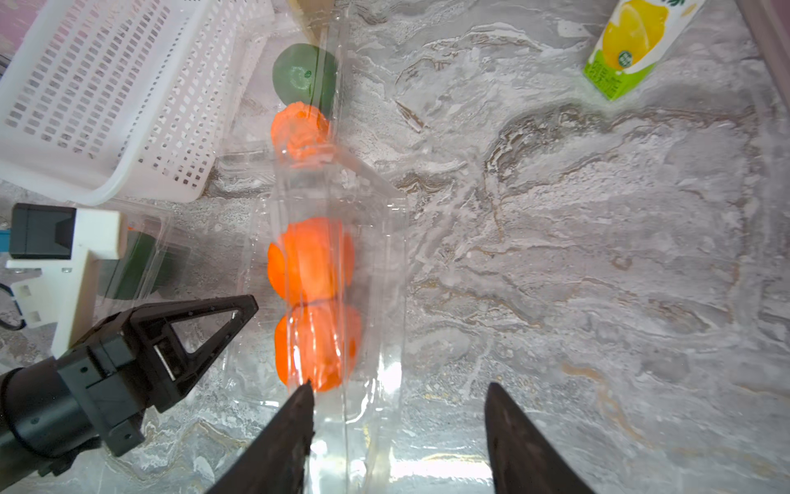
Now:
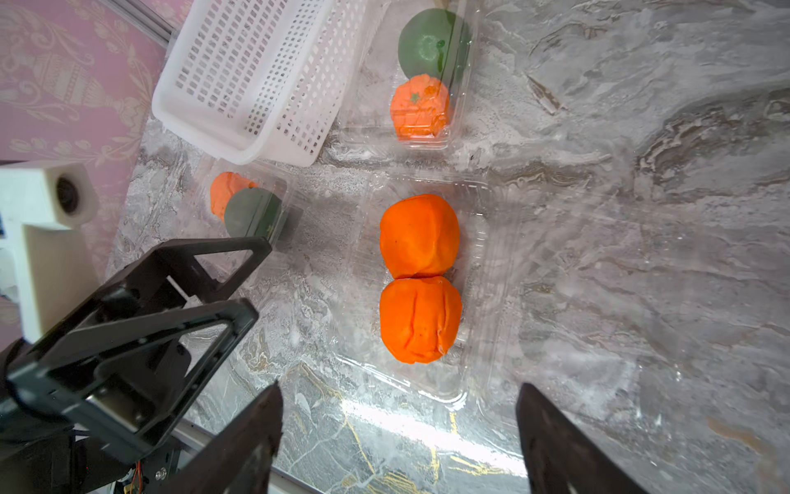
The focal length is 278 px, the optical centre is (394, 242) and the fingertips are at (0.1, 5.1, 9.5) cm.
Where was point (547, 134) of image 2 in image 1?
[416, 149]
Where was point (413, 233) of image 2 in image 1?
[308, 254]
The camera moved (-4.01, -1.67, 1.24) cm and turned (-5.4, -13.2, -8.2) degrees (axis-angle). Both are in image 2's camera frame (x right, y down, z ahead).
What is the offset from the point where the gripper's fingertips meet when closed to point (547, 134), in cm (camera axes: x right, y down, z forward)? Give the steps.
Same point in image 1: (416, 149)
Lens distortion: small
Without the rotation = (416, 149) rotated by (5.4, 13.2, 8.2) degrees = (501, 122)
Disparity in x = 501 - 547 = -46 px
Pixels from centre = 501 - 394 = 107 px
Depth = (focal length * move right - pixels from centre * move ahead) / disparity = (278 * (-4.01) - 107 * 1.24) / (-46) = (-1114.78 - 132.68) / (-46) = -1247.46 / (-46) = 27.1 cm
Right of the camera ≈ 14.9 cm
Down from the camera ≈ -9.7 cm
From the fingertips = (right, down, depth) - fingertips = (14.9, -9.7, 27.1) - (0.1, 5.1, 9.5) = (14.8, -14.8, 17.6) cm
Between the fingers? no
